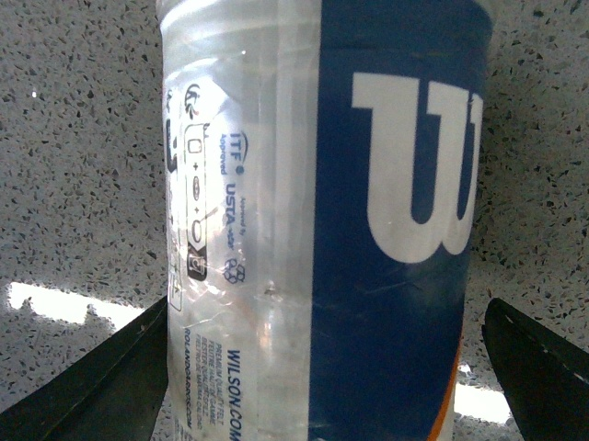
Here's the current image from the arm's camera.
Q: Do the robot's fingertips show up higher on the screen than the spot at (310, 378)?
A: Yes.
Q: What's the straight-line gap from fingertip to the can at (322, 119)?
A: 5.6 centimeters.
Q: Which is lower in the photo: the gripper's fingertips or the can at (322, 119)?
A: The gripper's fingertips.
